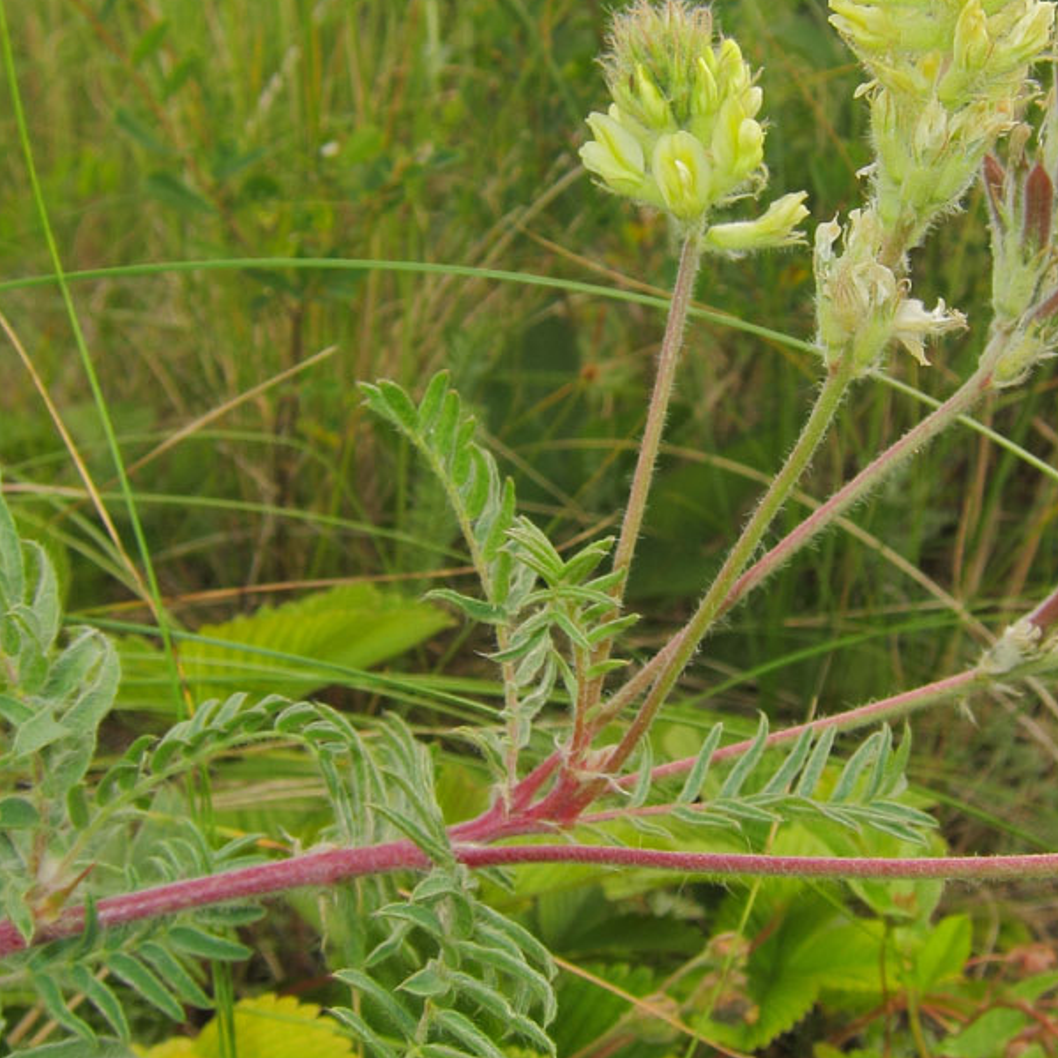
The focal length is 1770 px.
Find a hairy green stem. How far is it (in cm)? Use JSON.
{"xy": [640, 467], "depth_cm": 19.9}
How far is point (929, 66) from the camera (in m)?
0.184
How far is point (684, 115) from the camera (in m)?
0.193
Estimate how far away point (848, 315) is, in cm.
18.6
